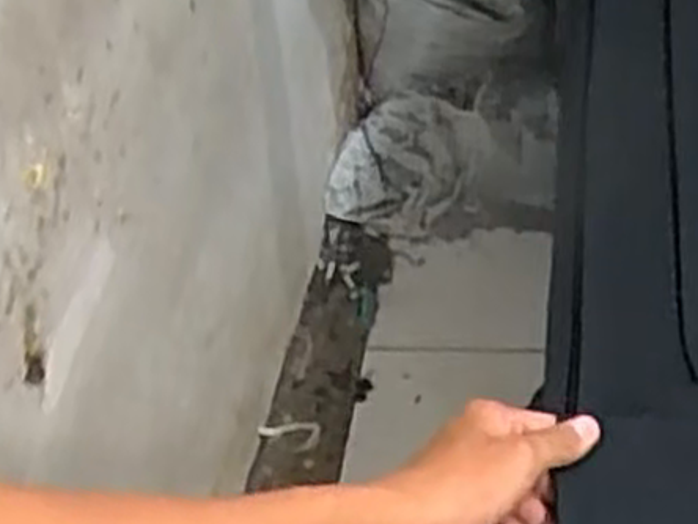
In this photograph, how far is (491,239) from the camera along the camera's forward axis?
2.065 meters

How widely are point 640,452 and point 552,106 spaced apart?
4.871 feet

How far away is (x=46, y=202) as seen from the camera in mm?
1168

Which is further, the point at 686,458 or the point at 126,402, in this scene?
the point at 126,402

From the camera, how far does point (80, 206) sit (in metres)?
1.233

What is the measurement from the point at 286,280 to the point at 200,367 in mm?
303

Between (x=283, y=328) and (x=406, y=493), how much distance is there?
1.291 meters

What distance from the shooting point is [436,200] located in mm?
2127

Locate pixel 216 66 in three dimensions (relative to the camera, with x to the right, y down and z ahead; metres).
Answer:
(-0.167, -0.246, 1.529)

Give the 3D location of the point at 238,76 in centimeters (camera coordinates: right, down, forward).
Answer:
(-14.7, -24.7, 161.0)

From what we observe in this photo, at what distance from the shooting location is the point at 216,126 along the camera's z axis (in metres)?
1.549

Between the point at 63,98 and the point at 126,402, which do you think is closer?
the point at 63,98

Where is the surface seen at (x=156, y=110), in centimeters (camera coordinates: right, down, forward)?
(-21.5, -17.0, 136.9)

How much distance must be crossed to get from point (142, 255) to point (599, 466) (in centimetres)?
78.3

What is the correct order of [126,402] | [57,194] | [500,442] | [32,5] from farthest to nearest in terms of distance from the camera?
[126,402] → [57,194] → [32,5] → [500,442]

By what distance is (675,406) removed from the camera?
719 mm

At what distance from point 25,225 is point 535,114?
1191 mm

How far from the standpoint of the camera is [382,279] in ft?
6.774

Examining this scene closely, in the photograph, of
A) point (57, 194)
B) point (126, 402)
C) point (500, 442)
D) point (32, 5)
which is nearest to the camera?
point (500, 442)

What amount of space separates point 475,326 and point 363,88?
0.583m

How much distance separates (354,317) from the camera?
204.5 centimetres

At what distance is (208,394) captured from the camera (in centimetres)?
163.0

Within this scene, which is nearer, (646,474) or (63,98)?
(646,474)
